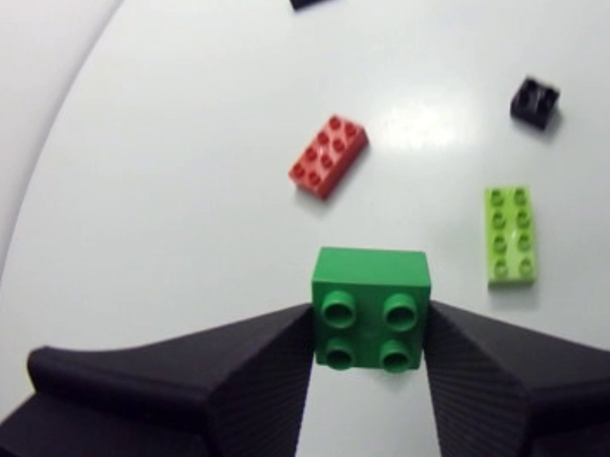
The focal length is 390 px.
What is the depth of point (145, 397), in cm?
3.6
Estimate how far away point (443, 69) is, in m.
0.331
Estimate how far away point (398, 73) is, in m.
0.341
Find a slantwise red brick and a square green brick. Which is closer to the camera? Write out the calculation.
Slantwise red brick: at (328, 156), depth: about 29.3 cm
Square green brick: at (371, 309), depth: about 10.1 cm
Comparison: 10.1 < 29.3
Closer: square green brick
